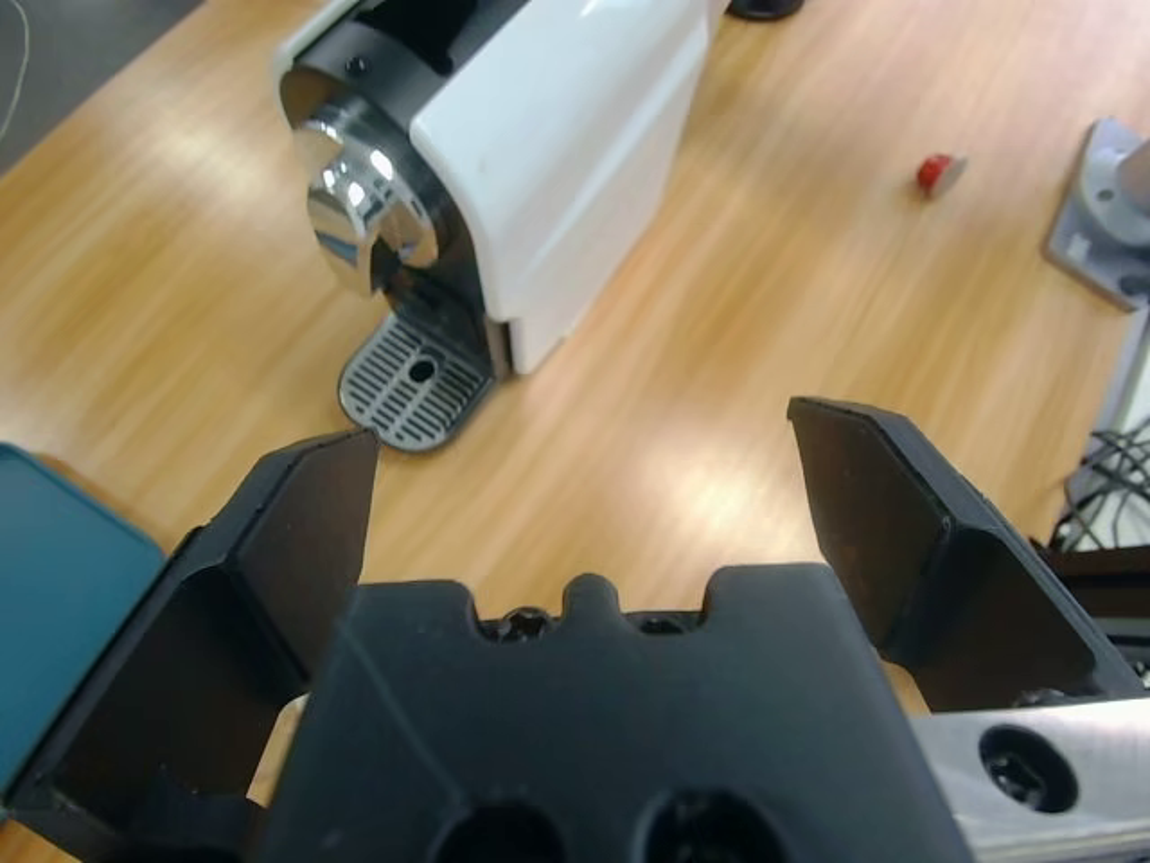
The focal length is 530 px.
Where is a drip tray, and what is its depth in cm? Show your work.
Position in the image: (408, 387)
Edges: (357, 354), (461, 423)
Apparent size = sqrt((461 - 357)**2 + (423 - 354)**2) = 125 px
True size ~ 8.0 cm
Depth = focal length * true size / apparent size = 530 * 8.0 / 125 = 33.9 cm
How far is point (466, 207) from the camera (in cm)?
19.5
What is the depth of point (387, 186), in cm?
19.5
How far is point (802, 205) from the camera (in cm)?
42.7
